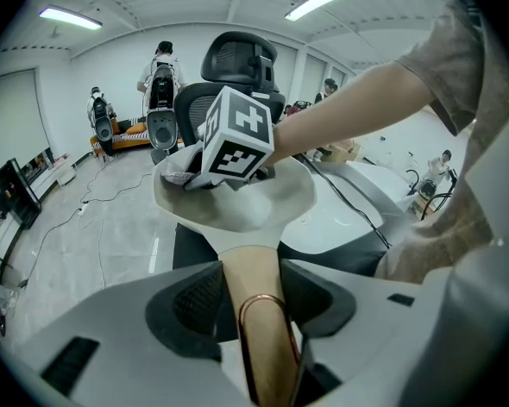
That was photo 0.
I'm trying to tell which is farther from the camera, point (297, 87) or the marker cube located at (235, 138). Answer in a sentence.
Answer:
Point (297, 87) is further.
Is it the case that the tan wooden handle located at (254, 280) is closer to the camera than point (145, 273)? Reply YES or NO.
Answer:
YES
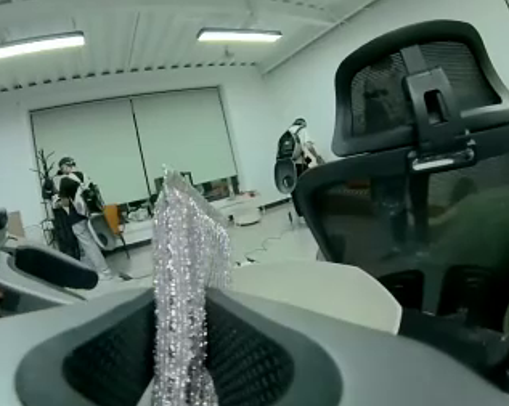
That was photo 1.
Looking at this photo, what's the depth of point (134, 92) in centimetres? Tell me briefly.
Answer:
Estimated at 343.7 cm.
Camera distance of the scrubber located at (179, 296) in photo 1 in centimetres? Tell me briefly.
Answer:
Roughly 7.3 cm.
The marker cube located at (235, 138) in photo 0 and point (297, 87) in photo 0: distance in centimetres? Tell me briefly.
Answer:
About 424.3 cm apart.
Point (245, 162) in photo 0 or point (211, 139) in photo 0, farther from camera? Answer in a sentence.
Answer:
It's point (245, 162) in photo 0.
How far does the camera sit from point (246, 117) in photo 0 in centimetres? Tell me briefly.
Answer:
Depth: 11.9 cm.
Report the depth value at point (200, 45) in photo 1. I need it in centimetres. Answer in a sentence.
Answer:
I'd say 319.0 cm.
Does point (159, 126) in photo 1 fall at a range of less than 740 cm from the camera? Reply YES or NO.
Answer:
YES
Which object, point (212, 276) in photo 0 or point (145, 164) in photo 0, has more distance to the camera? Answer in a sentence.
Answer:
The more distant is point (145, 164) in photo 0.
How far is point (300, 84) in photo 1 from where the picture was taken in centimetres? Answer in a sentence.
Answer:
I'd estimate 412.8 cm.
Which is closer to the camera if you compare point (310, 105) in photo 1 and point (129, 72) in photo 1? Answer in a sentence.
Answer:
Point (129, 72) in photo 1 is in front.
